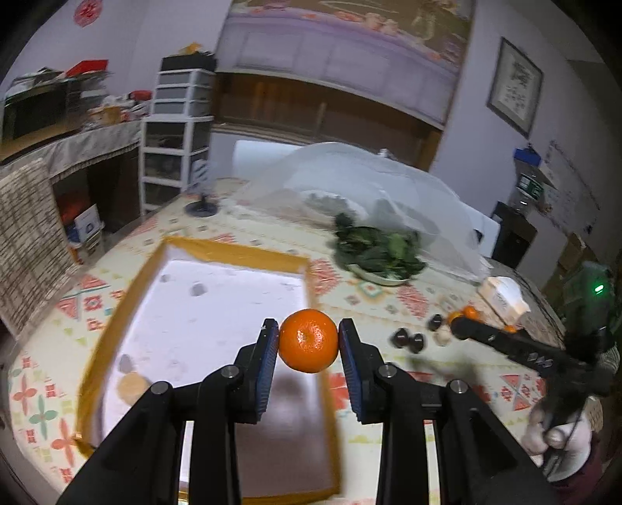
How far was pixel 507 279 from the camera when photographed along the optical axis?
1.588 ft

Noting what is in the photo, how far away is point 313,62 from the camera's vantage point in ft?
3.421

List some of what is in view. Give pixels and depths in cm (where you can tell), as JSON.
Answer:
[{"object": "mesh food cover", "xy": [373, 182]}, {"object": "long wooden cabinet", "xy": [322, 113], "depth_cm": 132.8}, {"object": "tangerine", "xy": [308, 340], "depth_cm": 11.2}, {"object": "table", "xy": [388, 306], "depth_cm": 38.8}, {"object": "yellow box", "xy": [233, 248], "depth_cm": 34.6}]

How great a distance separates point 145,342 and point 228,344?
0.100 meters

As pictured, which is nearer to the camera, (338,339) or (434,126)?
(338,339)

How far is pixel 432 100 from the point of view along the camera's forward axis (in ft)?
3.580

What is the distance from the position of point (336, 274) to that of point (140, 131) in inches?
60.26

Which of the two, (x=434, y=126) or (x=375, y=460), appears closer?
(x=375, y=460)

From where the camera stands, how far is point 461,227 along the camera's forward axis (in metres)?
0.538

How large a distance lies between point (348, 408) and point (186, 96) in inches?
60.56

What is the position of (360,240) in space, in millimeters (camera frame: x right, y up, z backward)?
(99, 43, -448)

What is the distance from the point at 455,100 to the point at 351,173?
1.251 m

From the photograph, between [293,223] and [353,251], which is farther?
[293,223]

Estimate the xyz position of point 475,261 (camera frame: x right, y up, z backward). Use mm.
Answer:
(445, 5, -526)

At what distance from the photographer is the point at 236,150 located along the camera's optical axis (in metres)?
0.891

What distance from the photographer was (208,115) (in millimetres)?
1233

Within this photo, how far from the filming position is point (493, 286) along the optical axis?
0.467 metres

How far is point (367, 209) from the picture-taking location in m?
0.605
